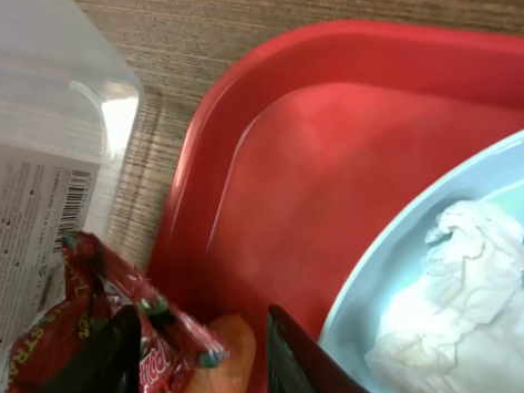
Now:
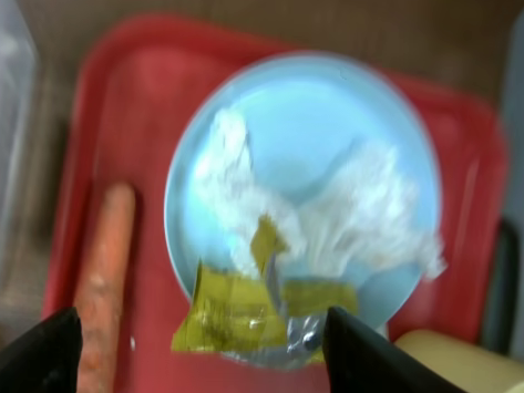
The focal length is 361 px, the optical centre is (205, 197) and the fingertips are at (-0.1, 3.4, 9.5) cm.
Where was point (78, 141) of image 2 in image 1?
[170, 232]
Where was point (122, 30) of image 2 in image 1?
[271, 49]
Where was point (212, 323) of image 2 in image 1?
out of view
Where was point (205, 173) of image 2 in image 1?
[405, 334]
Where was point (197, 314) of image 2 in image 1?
out of view
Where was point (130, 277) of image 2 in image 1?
out of view
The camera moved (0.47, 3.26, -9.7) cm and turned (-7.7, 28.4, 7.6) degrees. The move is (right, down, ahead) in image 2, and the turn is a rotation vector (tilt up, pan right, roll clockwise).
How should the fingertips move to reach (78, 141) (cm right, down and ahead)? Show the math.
In image 1: (170, 232)
Lens distortion: small
Corrected for the turn = (170, 232) rotated by (7.7, -28.4, -7.6) degrees = (-34, 203)
Disparity in x = -34 - 78 = -112 px
Pixels from centre = -34 - 205 = -239 px
Depth = (focal length · move right - pixels from centre · move ahead) / disparity = (361 · 0.47 - (-239) · (-9.7)) / (-112) = (169.67 - 2318.3) / (-112) = -2148.63 / (-112) = 19.2 cm
Right of the camera = (x - centre x) · depth / focal length = (78 - 205) · 19.2 / 361 = -6.8 cm
Down from the camera = (y - centre y) · depth / focal length = (141 - 197) · 19.2 / 361 = -3.0 cm
Offset = (right, down, depth) - fingertips = (-6.8, -3.0, 19.2) - (-0.1, 3.4, 9.5) = (-6.7, -6.4, 9.7) cm
Would the fingertips close on that exact spot? no
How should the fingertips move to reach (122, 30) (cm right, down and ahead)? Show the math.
In image 1: (271, 49)
Lens distortion: small
Corrected for the turn = (271, 49) rotated by (7.7, -28.4, -7.6) degrees = (59, -17)
Disparity in x = 59 - 122 = -63 px
Pixels from centre = 59 - 205 = -146 px
Depth = (focal length · move right - pixels from centre · move ahead) / disparity = (361 · 0.47 - (-146) · (-9.7)) / (-63) = (169.67 - 1416.2) / (-63) = -1246.53 / (-63) = 19.8 cm
Right of the camera = (x - centre x) · depth / focal length = (122 - 205) · 19.8 / 361 = -4.6 cm
Down from the camera = (y - centre y) · depth / focal length = (30 - 197) · 19.8 / 361 = -9.2 cm
Offset = (right, down, depth) - fingertips = (-4.6, -9.2, 19.8) - (-0.1, 3.4, 9.5) = (-4.5, -12.6, 10.3) cm
Would the fingertips close on that exact spot? no
